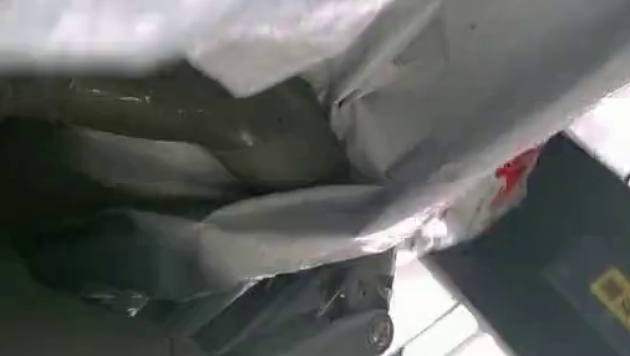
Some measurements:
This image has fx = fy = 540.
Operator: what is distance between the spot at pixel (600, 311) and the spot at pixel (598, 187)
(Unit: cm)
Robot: 8.6 centimeters
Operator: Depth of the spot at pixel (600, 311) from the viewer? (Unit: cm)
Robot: 31.7 centimeters
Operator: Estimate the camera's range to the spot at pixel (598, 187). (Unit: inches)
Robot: 13.9 inches
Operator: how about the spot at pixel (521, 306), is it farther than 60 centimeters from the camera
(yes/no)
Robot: no
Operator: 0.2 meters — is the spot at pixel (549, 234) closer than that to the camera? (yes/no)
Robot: no
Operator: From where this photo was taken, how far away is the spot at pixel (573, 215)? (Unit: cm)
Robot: 34.9 centimeters
